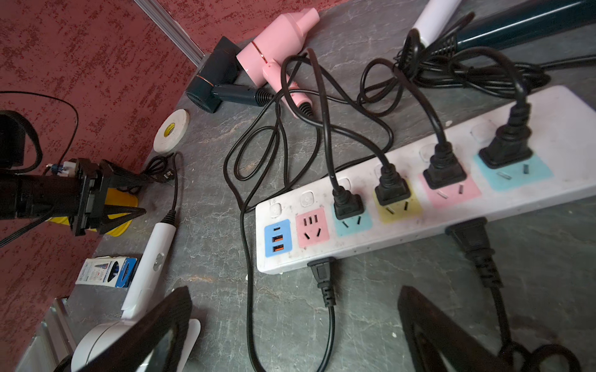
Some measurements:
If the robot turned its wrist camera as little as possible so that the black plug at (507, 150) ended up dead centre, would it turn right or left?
right
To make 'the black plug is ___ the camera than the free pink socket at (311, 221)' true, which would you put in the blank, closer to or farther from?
closer to
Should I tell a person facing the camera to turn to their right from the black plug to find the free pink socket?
yes
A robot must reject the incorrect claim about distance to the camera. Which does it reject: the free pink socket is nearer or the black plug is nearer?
the free pink socket is nearer
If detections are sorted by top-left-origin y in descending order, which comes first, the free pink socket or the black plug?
the free pink socket
